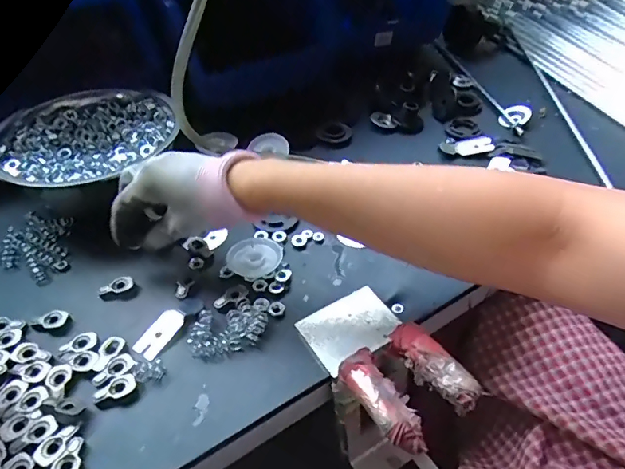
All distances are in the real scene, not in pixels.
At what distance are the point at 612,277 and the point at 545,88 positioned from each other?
481 mm

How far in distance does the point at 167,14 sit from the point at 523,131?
44.9 cm

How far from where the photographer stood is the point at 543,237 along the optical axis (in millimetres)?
283

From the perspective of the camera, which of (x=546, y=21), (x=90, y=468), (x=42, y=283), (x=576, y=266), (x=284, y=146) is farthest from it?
(x=546, y=21)

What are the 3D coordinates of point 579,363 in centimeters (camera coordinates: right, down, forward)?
(24.4, 11.8, 41.2)

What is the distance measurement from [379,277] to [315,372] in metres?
0.110

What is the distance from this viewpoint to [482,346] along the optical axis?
1.465 ft

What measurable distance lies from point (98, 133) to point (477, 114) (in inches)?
18.55

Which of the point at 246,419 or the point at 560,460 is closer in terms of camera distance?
the point at 246,419

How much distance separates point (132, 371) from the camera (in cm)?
34.8

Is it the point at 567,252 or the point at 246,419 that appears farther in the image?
the point at 246,419

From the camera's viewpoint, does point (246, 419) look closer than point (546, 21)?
Yes

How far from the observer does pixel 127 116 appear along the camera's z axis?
0.534m

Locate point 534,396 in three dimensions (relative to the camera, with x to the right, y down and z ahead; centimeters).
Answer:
(20.0, 14.6, 40.7)

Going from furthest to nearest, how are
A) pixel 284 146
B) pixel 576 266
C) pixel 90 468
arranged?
pixel 284 146 → pixel 90 468 → pixel 576 266

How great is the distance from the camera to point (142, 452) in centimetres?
31.4

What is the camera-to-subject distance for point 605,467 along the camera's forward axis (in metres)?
0.373

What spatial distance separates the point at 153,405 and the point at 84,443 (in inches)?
1.86

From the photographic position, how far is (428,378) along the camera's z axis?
318mm

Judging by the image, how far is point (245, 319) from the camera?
37.6 centimetres

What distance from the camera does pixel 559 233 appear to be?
0.277 m

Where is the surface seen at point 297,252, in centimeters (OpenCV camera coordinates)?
(-1.4, 1.7, 44.5)

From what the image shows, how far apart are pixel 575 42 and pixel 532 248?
631mm
